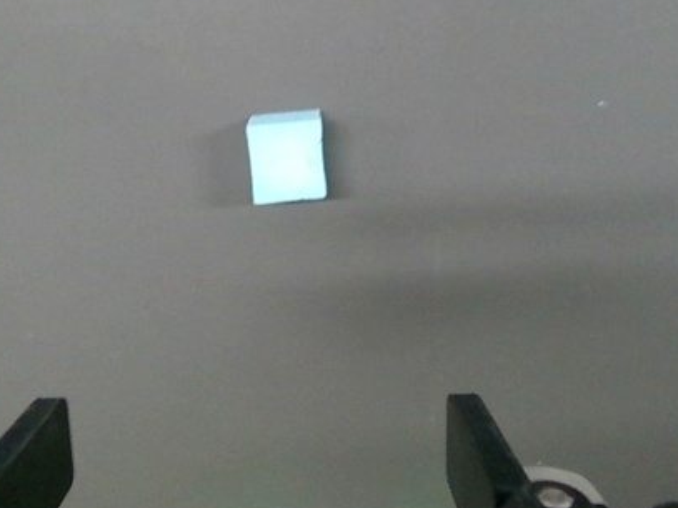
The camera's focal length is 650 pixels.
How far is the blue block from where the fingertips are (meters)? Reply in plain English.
The straight-line distance between the gripper tips and the blue block is 0.349 meters.
